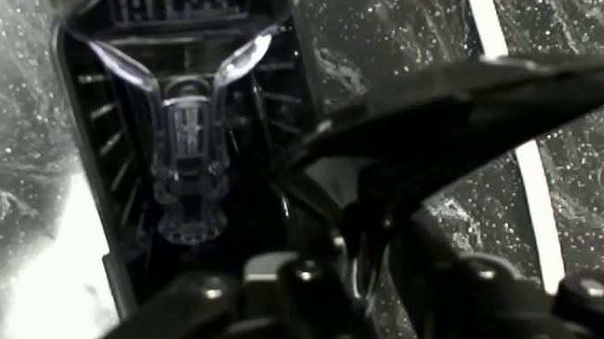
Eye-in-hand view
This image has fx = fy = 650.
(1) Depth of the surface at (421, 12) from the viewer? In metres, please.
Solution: I'd estimate 0.28 m.
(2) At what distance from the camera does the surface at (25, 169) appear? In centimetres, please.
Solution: 26 cm or so.
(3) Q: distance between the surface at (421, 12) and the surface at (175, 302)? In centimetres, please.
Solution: That's roughly 20 cm.
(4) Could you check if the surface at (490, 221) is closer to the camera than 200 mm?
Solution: Nope
